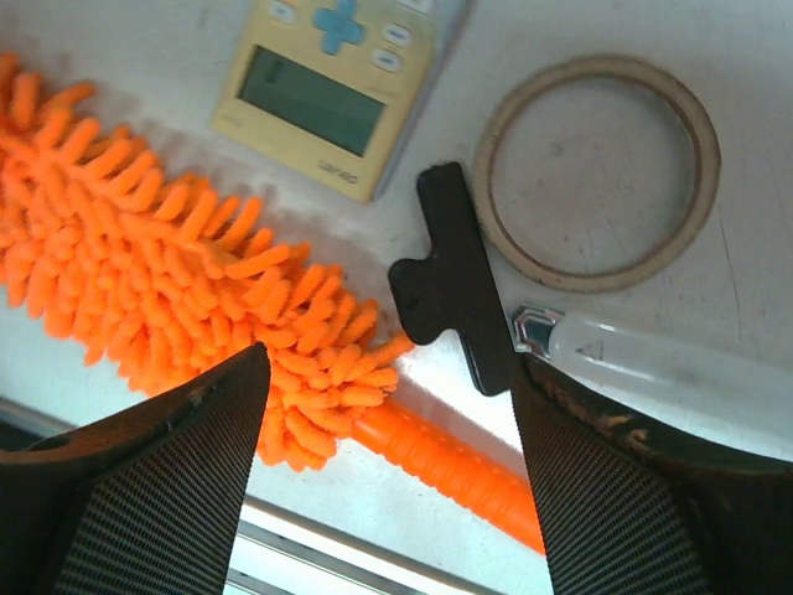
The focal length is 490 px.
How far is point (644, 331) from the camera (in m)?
0.20
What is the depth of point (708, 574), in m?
0.06
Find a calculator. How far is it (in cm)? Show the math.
Location: (331, 77)
Edges: (248, 21), (422, 104)
Span in pixels = sqrt((422 - 248)^2 + (104 - 21)^2) = 193 px
Real span: about 7.8 cm
Depth = focal length * real span / span in pixels = 490 * 7.8 / 193 = 19.8 cm
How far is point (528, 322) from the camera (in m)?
0.21
